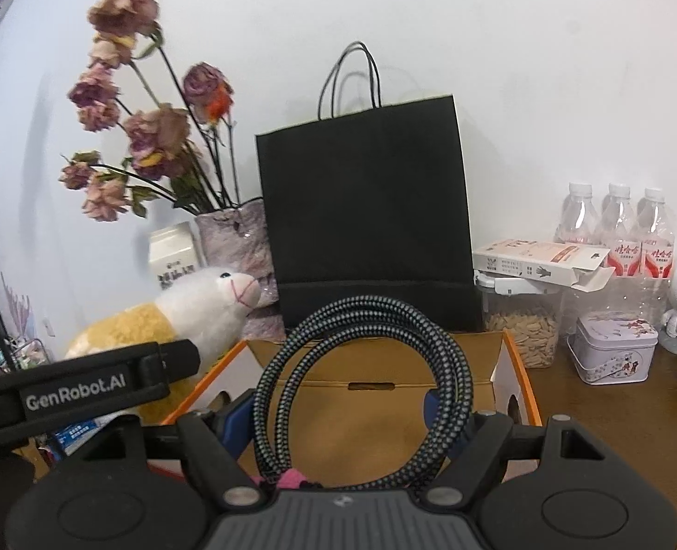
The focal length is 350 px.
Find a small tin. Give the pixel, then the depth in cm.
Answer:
(615, 350), 28.8 cm

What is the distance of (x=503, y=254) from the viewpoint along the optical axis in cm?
35.0

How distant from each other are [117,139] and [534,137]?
2.617 feet

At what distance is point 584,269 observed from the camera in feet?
0.90

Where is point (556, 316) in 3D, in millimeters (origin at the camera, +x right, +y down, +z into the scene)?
(256, 43, 345)

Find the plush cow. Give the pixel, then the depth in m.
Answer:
(190, 317), 0.166 m

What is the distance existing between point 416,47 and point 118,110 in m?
0.44

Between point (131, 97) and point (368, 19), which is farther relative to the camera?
point (131, 97)

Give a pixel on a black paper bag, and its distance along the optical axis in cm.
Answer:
[367,211], 37.9 cm

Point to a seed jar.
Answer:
(524, 322)

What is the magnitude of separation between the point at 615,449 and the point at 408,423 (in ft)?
0.73

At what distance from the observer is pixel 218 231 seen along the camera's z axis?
0.44 m

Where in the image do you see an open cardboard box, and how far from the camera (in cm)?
(376, 373), 39.3 cm

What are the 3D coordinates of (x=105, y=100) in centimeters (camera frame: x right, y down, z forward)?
(-28.8, -22.8, 31.7)

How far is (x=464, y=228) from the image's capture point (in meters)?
0.33

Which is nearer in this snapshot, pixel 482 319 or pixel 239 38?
pixel 482 319

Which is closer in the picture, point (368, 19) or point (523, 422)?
point (523, 422)

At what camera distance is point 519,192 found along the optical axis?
407 mm

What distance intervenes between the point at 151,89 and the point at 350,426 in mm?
690

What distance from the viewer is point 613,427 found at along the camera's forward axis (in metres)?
0.24

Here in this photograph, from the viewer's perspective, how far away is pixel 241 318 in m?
0.19

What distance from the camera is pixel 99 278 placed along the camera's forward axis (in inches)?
31.50
